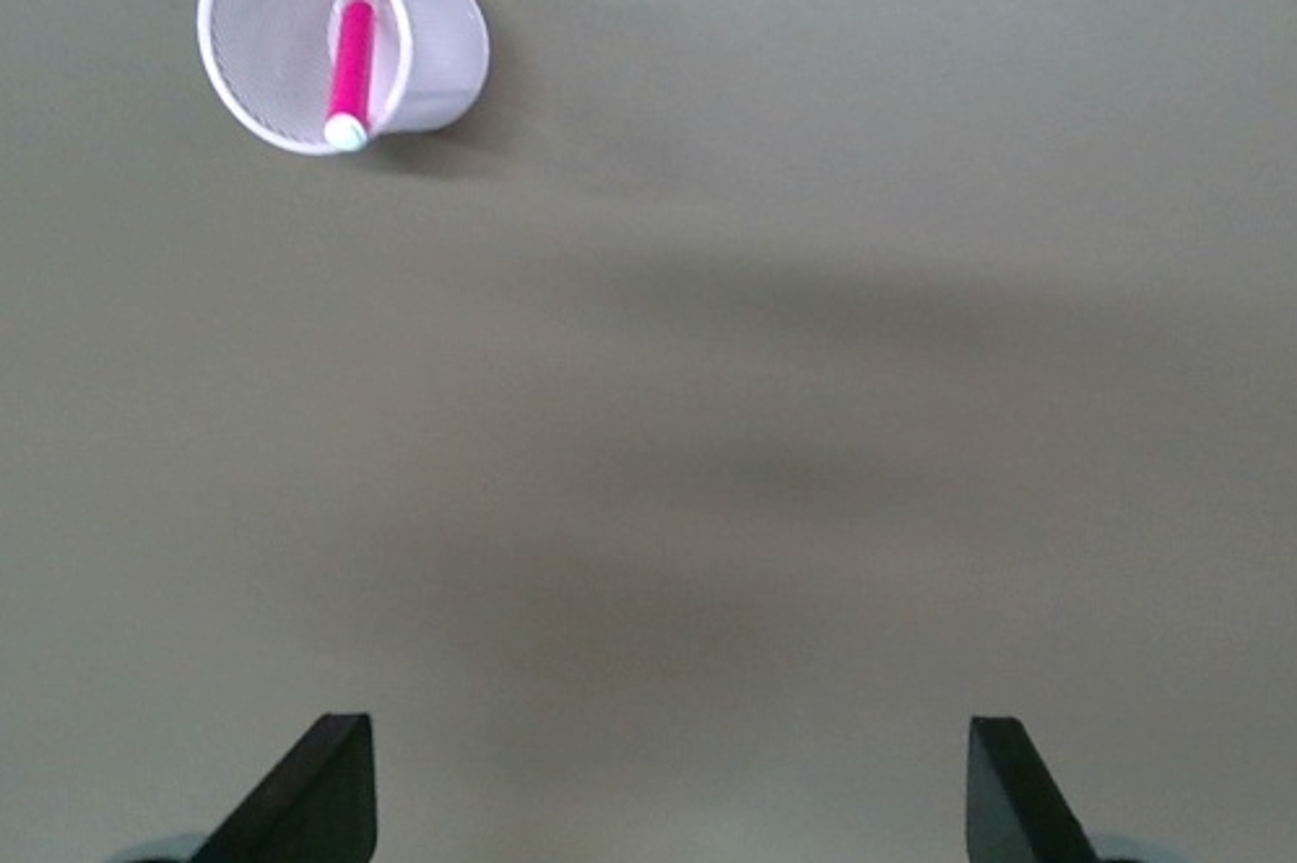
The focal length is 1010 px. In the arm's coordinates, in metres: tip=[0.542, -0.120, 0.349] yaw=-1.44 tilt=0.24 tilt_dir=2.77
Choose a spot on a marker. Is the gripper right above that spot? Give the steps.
Marker: at (354, 66)
Going straight down, the gripper lands at: (802, 271)
Offset right in the picture ≈ -0.183 m
Offset up in the picture ≈ 0.104 m
Picture right, in the arm's axes = (cos(yaw), sin(yaw)) = (cos(-1.44), sin(-1.44)) = (0.130, -0.991)
Picture up, in the arm's axes = (-sin(yaw), cos(yaw)) = (0.991, 0.130)
Move = offset right × picture right + offset up × picture up = -0.183 × (0.130, -0.991) + 0.104 × (0.991, 0.130) = (0.079, 0.195) m
Target = tip + move = (0.542, -0.120) + (0.079, 0.195) = (0.621, 0.075) m
Distance to move = √(0.079² + 0.195²) = 0.210 m
Lined up (within 0.02 m)? 0.210 ≥ 0.02, so no
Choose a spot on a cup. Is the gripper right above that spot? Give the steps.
Cup: at (432, 42)
Going straight down, the gripper lands at: (802, 271)
Offset right in the picture ≈ -0.156 m
Offset up in the picture ≈ 0.112 m
Picture right, in the arm's axes = (cos(yaw), sin(yaw)) = (cos(-1.44), sin(-1.44)) = (0.130, -0.991)
Picture up, in the arm's axes = (-sin(yaw), cos(yaw)) = (0.991, 0.130)
Move = offset right × picture right + offset up × picture up = -0.156 × (0.130, -0.991) + 0.112 × (0.991, 0.130) = (0.091, 0.169) m
Target = tip + move = (0.542, -0.120) + (0.091, 0.169) = (0.633, 0.049) m
Distance to move = √(0.091² + 0.169²) = 0.192 m
Lined up (within 0.02 m)? 0.192 ≥ 0.02, so no
